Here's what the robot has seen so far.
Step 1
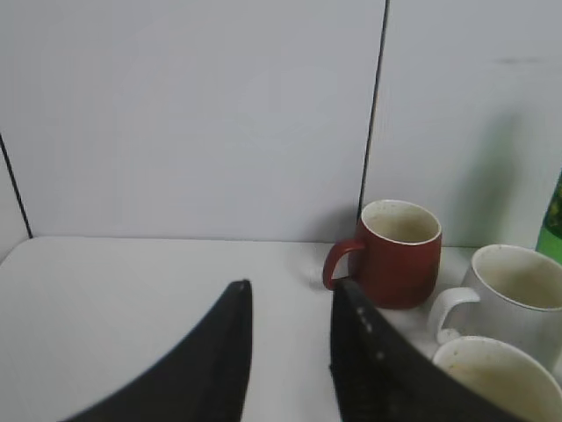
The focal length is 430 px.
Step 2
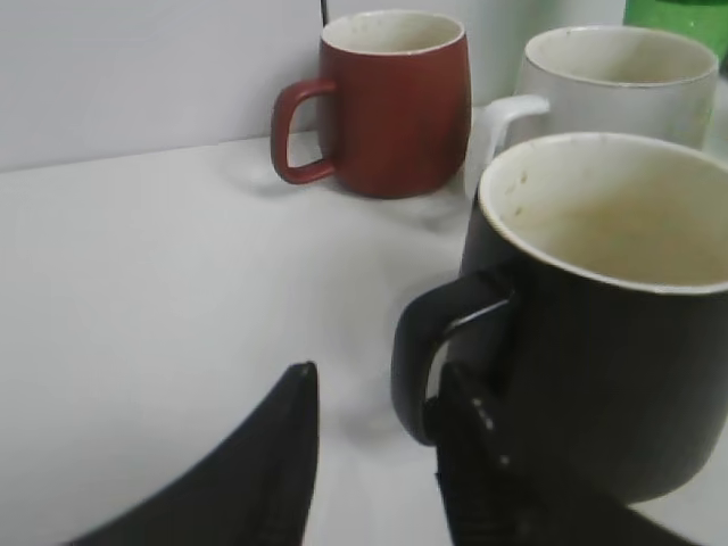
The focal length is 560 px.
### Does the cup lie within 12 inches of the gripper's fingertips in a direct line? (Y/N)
Y

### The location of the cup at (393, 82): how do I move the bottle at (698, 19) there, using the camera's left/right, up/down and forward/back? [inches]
left by 6.1 inches, down by 1.3 inches and back by 0.2 inches

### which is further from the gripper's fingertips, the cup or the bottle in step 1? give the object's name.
the bottle

